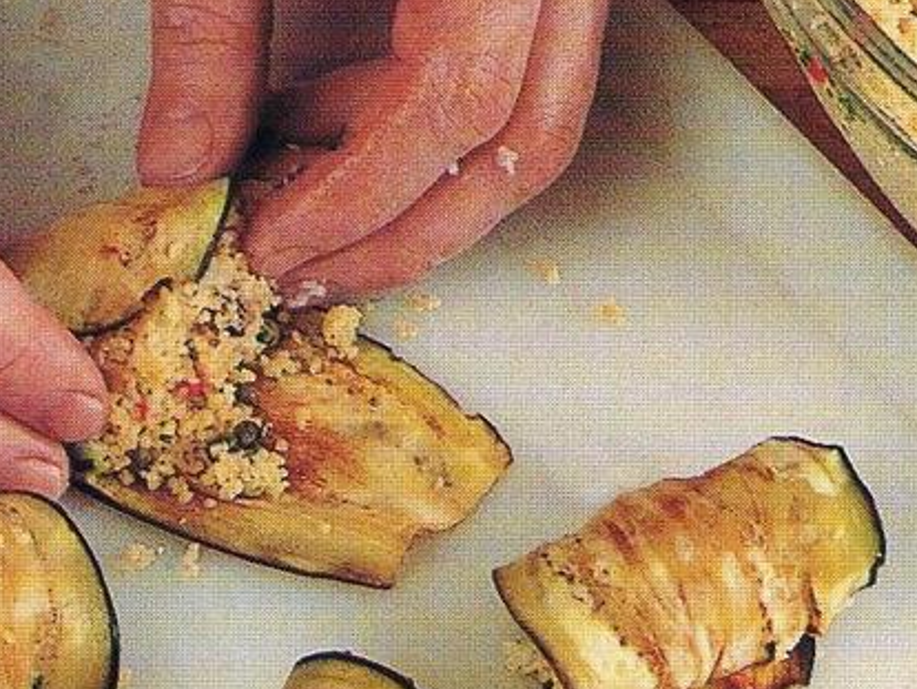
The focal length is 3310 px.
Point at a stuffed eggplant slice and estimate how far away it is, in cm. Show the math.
Position in the image: (264, 415)
Opposite edges: (25, 269), (450, 526)
Apparent size = √((450 − 25)² + (526 − 269)²) = 497 px
Physical size ≈ 9.2 cm
Distance = focal length × physical size ÷ apparent size = 3310 × 9.2 ÷ 497 = 61.3 cm
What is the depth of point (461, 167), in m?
0.631
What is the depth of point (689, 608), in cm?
57.3
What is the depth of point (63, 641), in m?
0.567
